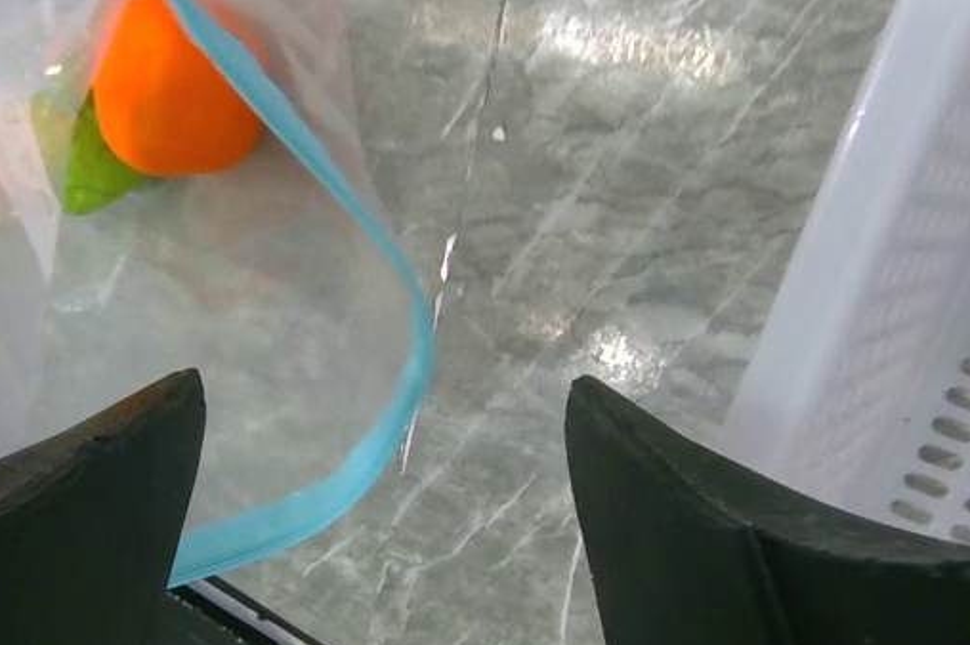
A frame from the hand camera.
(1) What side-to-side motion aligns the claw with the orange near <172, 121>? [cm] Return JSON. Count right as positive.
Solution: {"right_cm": -8.6}
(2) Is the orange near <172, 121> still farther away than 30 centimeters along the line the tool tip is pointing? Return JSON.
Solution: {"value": false}
